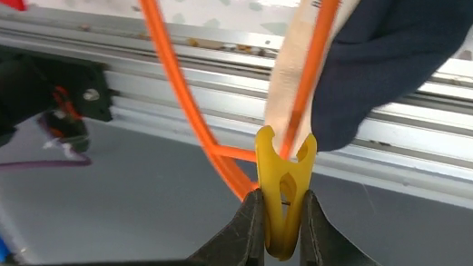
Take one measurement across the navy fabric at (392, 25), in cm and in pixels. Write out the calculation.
Actual size ≈ 6.7 cm
Endpoints: (358, 5), (446, 58)
Apparent size = √((446 - 358)² + (58 - 5)²) = 103 px
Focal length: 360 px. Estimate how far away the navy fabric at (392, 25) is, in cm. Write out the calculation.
Distance from the camera = focal length · actual size / apparent size = 360 · 6.7 / 103 = 23.4 cm
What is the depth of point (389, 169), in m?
0.322
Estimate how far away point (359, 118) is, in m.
0.277
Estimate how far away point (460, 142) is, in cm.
28.6
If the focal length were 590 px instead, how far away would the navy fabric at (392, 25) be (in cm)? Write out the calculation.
Distance from the camera = focal length · actual size / apparent size = 590 · 6.7 / 103 = 38.4 cm
